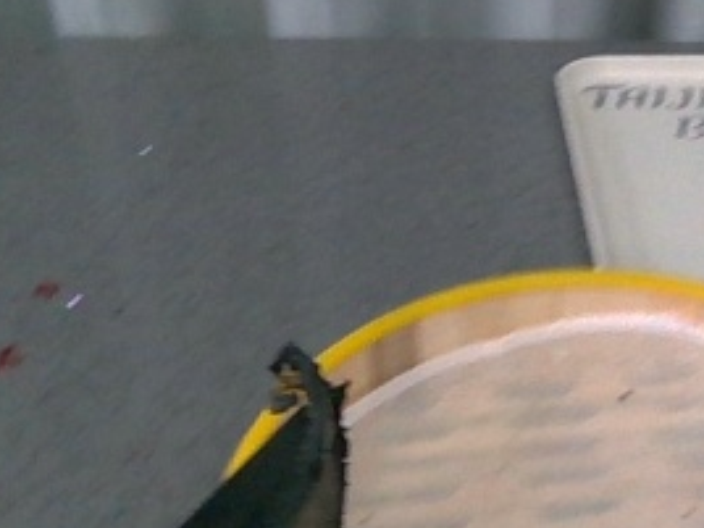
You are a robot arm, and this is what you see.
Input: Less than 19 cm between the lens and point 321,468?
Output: Yep.
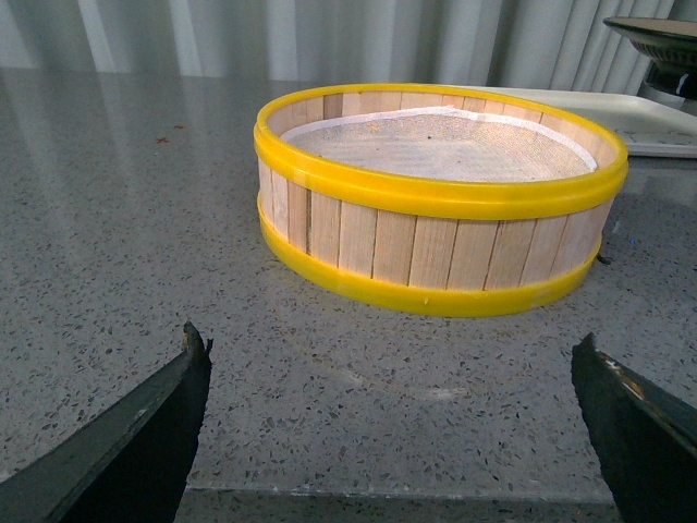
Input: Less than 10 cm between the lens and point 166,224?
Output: Nope.
